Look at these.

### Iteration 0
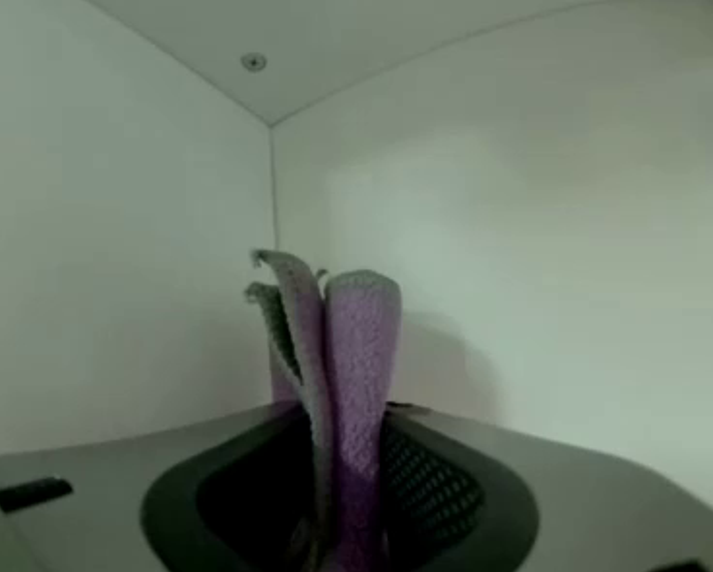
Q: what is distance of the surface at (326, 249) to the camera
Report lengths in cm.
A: The estimated depth of the surface at (326, 249) from the camera is 18.4cm.
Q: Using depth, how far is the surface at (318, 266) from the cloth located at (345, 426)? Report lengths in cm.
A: The real-world distance between the surface at (318, 266) and the cloth located at (345, 426) is approximately 11.3cm.

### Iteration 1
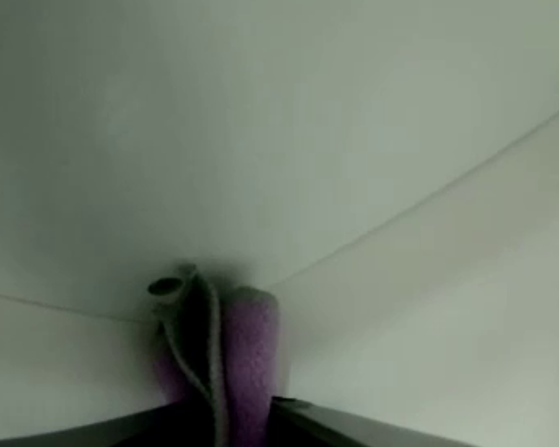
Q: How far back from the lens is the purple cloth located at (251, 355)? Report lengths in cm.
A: The purple cloth located at (251, 355) lies at roughly 8.3cm from the camera.
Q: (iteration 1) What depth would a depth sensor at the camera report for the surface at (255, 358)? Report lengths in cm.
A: The distance between the camera and the surface at (255, 358) comes out to 8.3cm.
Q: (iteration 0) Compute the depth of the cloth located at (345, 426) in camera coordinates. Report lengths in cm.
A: The depth of the cloth located at (345, 426) is 9.1cm.

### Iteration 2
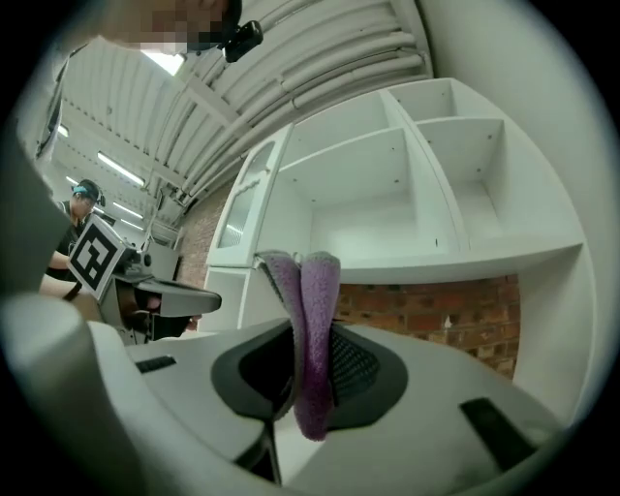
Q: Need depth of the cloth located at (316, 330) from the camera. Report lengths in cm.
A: The distance between the lens and the cloth located at (316, 330) is 8.5cm.
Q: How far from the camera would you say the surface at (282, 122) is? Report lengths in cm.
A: Measured from the camera, the surface at (282, 122) is 107.9cm away.
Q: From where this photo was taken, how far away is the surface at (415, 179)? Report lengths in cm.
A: The surface at (415, 179) has a depth from the camera of 30.5cm.
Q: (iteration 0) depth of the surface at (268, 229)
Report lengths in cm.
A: The depth of the surface at (268, 229) is 19.7cm.
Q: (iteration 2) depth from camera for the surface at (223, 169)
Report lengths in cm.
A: The surface at (223, 169) sits 157.9cm from the camera.
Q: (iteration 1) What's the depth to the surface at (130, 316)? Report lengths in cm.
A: The depth of the surface at (130, 316) is 9.9cm.
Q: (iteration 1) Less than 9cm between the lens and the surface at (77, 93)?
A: Yes
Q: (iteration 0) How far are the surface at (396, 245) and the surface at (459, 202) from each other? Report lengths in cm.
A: Straight-line distance, the surface at (396, 245) to the surface at (459, 202): 4.3cm.
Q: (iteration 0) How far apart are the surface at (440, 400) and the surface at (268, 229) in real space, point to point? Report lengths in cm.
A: The direct distance between the surface at (440, 400) and the surface at (268, 229) works out to 15.4cm.
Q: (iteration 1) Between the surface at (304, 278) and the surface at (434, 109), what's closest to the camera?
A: Between the surface at (304, 278) and the surface at (434, 109), the one closer to the camera is the surface at (434, 109).
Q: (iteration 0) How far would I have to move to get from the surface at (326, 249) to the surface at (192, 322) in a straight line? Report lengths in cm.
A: The real-world distance between the surface at (326, 249) and the surface at (192, 322) is approximately 9.1cm.
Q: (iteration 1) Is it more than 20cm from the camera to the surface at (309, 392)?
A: No
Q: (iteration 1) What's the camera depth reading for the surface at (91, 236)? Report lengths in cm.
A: The range from the camera to the surface at (91, 236) is 6.2cm.
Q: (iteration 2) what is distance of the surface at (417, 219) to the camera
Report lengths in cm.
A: The surface at (417, 219) sits 37.1cm from the camera.
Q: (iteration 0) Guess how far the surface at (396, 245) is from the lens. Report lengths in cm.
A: Measured from the camera, the surface at (396, 245) is 16.5cm away.
